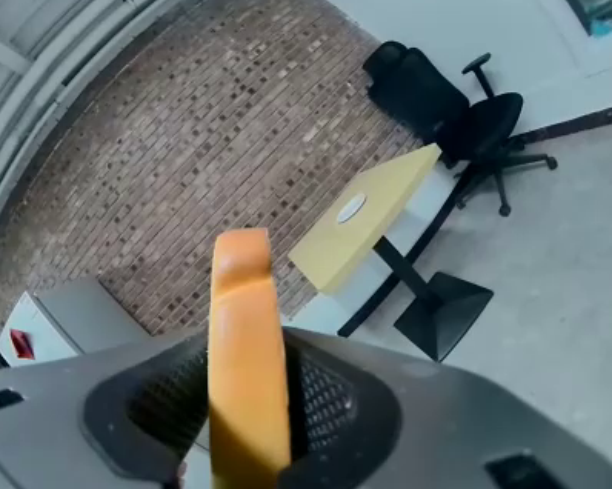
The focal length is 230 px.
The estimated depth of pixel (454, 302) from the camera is 117 cm.
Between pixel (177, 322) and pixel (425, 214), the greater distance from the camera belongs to pixel (425, 214).
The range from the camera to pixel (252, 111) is 133 cm.
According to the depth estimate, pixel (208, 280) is 140 cm from the camera.
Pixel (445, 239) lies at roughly 161 cm from the camera.
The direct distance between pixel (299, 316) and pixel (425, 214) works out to 115 cm.
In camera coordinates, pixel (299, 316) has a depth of 158 cm.
